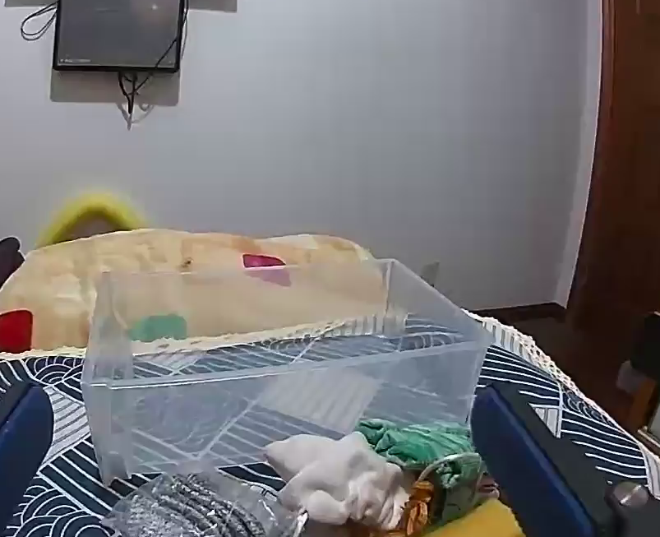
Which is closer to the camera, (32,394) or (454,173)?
(32,394)

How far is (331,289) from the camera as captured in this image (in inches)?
17.40

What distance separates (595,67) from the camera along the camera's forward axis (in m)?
2.058

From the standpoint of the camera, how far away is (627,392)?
164.3 centimetres

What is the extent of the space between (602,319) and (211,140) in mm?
1867

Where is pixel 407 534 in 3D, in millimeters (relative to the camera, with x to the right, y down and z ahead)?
(38, 121, 207)

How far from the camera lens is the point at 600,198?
2.126 meters

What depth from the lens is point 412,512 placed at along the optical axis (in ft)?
0.645

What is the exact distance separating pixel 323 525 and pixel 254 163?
1521 mm

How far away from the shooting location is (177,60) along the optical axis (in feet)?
4.499

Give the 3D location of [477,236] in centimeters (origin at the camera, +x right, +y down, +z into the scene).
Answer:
(63.5, -13.1, 209.8)

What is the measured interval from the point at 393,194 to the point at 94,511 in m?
1.727

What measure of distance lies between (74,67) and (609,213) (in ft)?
7.302

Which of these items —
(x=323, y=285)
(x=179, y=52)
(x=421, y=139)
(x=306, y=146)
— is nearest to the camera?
(x=323, y=285)

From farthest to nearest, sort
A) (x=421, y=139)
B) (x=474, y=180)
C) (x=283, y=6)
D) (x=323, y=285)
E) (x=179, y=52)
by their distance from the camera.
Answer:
(x=474, y=180)
(x=421, y=139)
(x=283, y=6)
(x=179, y=52)
(x=323, y=285)

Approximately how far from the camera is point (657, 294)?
1814mm

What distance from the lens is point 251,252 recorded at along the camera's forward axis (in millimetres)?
929

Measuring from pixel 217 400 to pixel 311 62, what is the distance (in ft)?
5.048

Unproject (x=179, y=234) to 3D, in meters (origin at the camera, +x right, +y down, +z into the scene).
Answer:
(-0.280, -0.062, 0.914)

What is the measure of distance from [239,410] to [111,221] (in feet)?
4.589

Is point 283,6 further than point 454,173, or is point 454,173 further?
point 454,173

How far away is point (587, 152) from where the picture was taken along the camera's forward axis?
2.176 metres

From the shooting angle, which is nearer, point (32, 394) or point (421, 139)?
point (32, 394)
